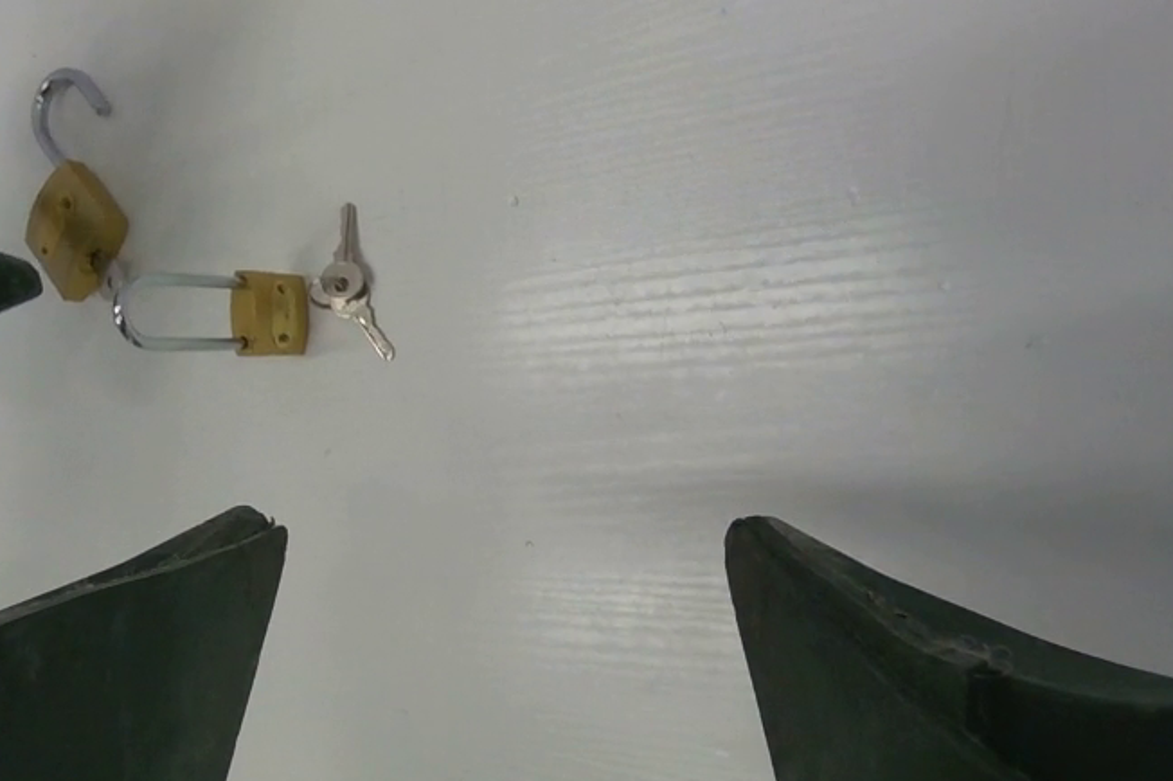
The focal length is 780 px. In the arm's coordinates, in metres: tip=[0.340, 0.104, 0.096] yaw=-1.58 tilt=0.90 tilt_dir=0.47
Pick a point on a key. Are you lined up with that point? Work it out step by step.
Key: pixel (353, 306)
Going straight down, the gripper lands at: (658, 463)
Offset right in the image ≈ -0.113 m
Offset up in the image ≈ 0.048 m
Image right, in the arm's axes = (cos(yaw), sin(yaw)) = (cos(-1.58), sin(-1.58)) = (-0.009, -1.000)
Image up, in the arm's axes = (-sin(yaw), cos(yaw)) = (1.000, -0.009)
Move = offset right × image right + offset up × image up = -0.113 × (-0.009, -1.000) + 0.048 × (1.000, -0.009) = (0.049, 0.113) m
New position = tip + move = (0.340, 0.104) + (0.049, 0.113) = (0.389, 0.217) m
Distance to move = √(0.049² + 0.113²) = 0.123 m
Lined up (within 0.02 m)? 0.123 ≥ 0.02, so no
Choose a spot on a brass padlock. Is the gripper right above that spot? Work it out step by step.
Brass padlock: pixel (78, 224)
Going straight down, the gripper lands at: (658, 463)
Offset right in the image ≈ -0.255 m
Offset up in the image ≈ 0.086 m
Image right, in the arm's axes = (cos(yaw), sin(yaw)) = (cos(-1.58), sin(-1.58)) = (-0.009, -1.000)
Image up, in the arm's axes = (-sin(yaw), cos(yaw)) = (1.000, -0.009)
Move = offset right × image right + offset up × image up = -0.255 × (-0.009, -1.000) + 0.086 × (1.000, -0.009) = (0.088, 0.254) m
New position = tip + move = (0.340, 0.104) + (0.088, 0.254) = (0.428, 0.358) m
Distance to move = √(0.088² + 0.254²) = 0.269 m
Lined up (within 0.02 m)? 0.269 ≥ 0.02, so no
